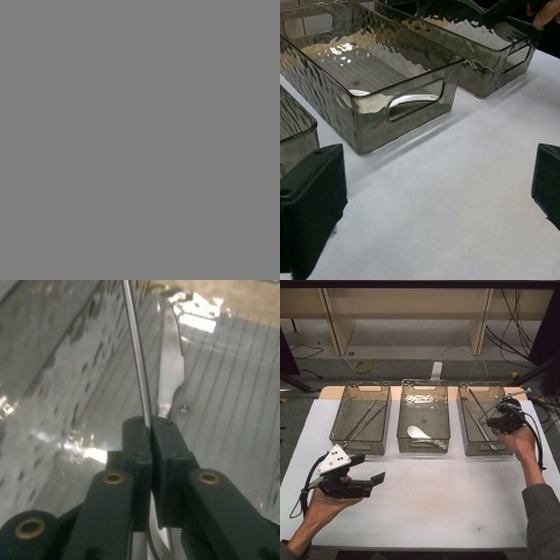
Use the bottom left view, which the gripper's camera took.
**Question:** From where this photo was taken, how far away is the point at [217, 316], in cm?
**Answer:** 24 cm

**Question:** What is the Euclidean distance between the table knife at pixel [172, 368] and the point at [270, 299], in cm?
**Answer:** 11 cm

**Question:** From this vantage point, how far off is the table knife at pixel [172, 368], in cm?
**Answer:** 22 cm

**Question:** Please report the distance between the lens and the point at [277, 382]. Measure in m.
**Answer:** 0.21 m

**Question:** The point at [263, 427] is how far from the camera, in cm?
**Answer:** 20 cm

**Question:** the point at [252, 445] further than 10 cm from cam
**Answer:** yes

